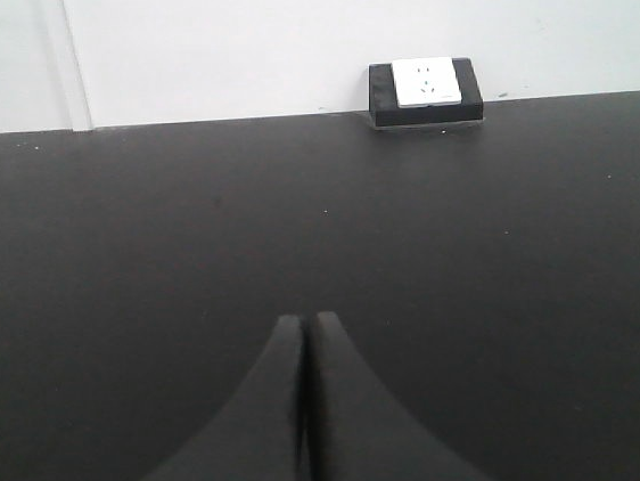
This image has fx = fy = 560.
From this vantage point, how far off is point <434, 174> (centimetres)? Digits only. 61.1
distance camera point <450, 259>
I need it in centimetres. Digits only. 45.3
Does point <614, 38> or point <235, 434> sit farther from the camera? point <614, 38>
